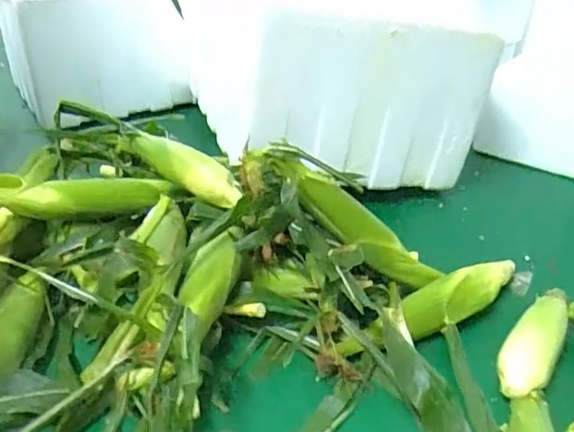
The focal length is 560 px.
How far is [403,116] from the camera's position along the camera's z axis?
3.250ft

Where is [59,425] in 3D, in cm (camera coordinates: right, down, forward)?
(-24.2, 22.3, 58.8)

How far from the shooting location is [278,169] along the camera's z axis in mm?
704

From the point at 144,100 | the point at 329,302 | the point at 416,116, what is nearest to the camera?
the point at 329,302

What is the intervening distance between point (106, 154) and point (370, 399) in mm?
544

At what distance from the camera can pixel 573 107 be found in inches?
58.21

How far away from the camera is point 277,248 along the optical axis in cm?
76.2

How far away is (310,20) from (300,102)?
0.458 m

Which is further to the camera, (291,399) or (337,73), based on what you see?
(337,73)

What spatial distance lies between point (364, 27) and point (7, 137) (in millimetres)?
806

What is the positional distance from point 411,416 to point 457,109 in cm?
58.6

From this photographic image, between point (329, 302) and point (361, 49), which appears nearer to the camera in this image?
point (329, 302)

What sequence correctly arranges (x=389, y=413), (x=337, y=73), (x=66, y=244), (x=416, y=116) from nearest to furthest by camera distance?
(x=389, y=413)
(x=66, y=244)
(x=416, y=116)
(x=337, y=73)

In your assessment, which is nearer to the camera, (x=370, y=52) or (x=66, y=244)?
(x=66, y=244)

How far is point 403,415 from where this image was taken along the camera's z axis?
24.15 inches

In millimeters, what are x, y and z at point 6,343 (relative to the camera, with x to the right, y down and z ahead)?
(-324, 147, 635)

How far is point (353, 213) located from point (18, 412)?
46.2 cm

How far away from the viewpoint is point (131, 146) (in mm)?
839

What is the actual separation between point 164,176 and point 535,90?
1.087 m

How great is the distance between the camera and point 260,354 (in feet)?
2.345

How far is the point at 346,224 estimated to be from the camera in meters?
0.771

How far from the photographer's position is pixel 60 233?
76.7 cm

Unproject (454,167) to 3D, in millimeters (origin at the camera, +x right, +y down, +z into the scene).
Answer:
(323, -93, 1083)
